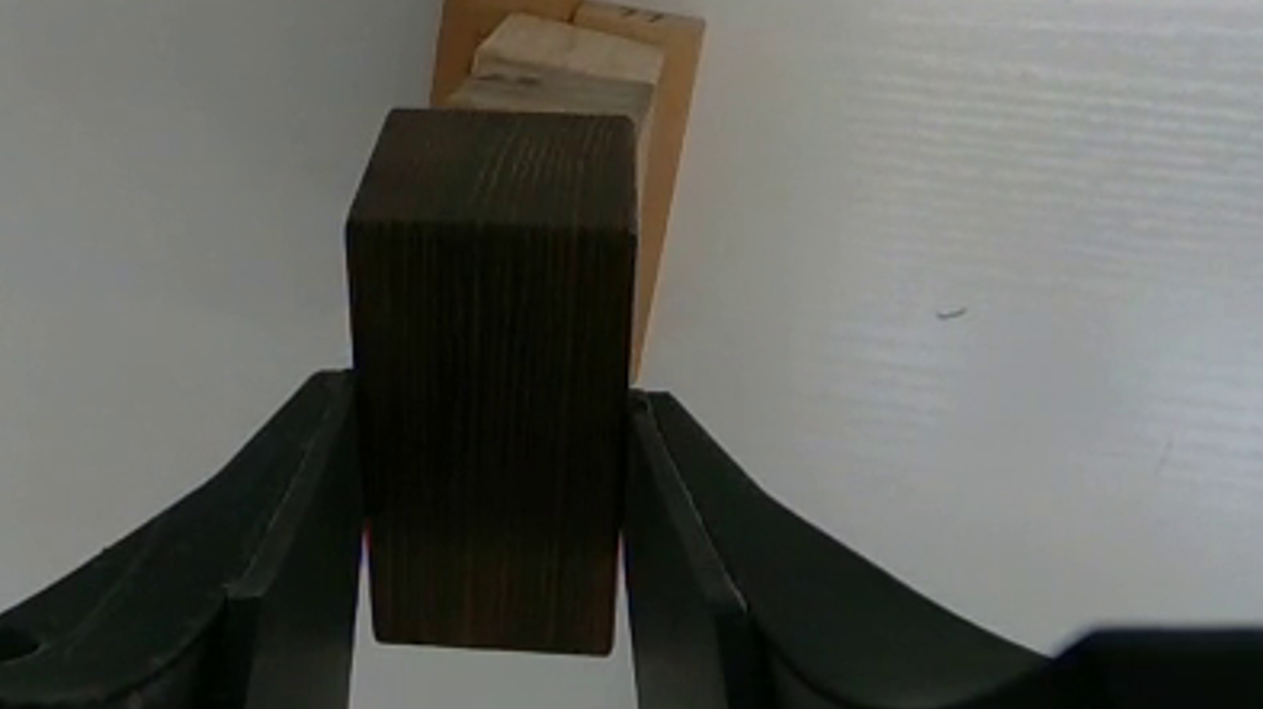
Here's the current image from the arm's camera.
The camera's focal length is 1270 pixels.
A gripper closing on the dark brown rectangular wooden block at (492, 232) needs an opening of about 2.8 centimeters.
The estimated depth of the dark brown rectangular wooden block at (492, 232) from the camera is 12.4 centimeters.
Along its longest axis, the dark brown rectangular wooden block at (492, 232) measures 6.3 centimeters.
